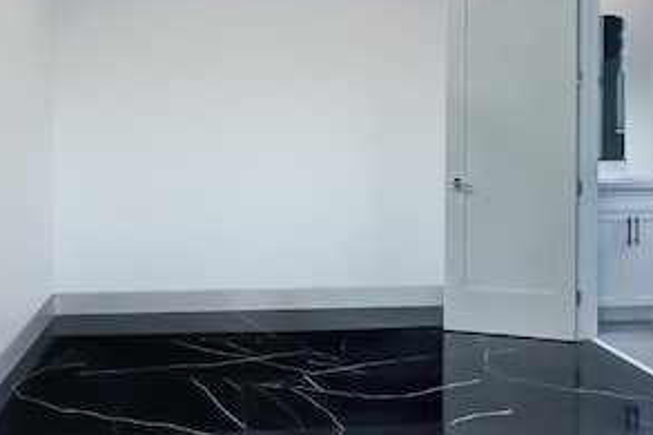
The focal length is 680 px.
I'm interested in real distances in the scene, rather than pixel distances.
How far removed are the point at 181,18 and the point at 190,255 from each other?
156cm

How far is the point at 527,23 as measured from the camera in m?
3.96

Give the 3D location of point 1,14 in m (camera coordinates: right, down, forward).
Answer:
(-1.53, -0.95, 2.97)

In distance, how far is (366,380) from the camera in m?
3.53

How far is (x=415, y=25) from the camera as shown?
4516 millimetres

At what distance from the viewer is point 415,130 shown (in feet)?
15.2

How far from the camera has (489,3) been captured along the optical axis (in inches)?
157

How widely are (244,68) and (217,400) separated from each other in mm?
2133

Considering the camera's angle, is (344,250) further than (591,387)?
Yes

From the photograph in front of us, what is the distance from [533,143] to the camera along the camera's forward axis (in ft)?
13.3

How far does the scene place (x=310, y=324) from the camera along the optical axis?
441 cm

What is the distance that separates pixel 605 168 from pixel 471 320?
64.4 inches

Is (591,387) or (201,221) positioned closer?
(591,387)

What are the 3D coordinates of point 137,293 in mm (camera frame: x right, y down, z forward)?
(-1250, 481, 4447)

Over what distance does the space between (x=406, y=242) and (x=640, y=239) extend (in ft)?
4.79

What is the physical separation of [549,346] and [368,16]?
91.0 inches

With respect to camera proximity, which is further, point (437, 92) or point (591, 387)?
point (437, 92)

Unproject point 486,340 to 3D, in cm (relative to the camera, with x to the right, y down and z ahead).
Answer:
(93, 70, 419)

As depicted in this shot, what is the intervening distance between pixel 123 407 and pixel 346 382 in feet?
3.53

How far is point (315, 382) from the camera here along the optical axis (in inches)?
137

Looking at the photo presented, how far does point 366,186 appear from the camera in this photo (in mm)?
4619
